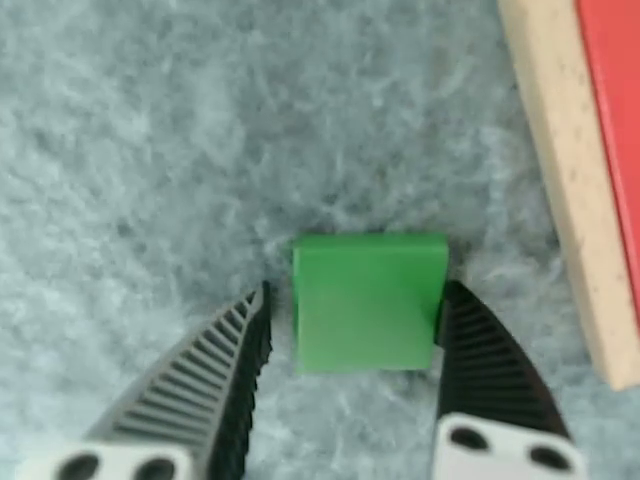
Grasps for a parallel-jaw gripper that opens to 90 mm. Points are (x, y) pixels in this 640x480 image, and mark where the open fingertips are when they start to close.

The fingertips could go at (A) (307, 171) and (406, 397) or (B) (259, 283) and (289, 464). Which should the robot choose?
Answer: A

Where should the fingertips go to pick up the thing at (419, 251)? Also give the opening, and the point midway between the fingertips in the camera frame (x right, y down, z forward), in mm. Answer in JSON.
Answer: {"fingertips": [[246, 300], [478, 296]], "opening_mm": 58, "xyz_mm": [11, 14, 113]}

